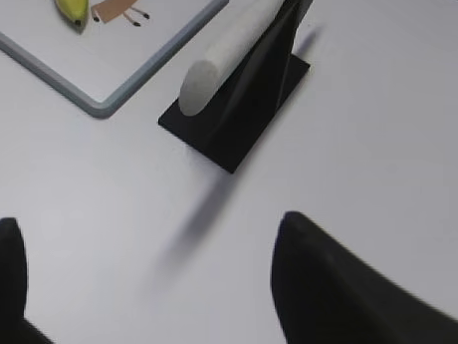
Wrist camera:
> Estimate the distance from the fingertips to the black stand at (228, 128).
30.9 centimetres.
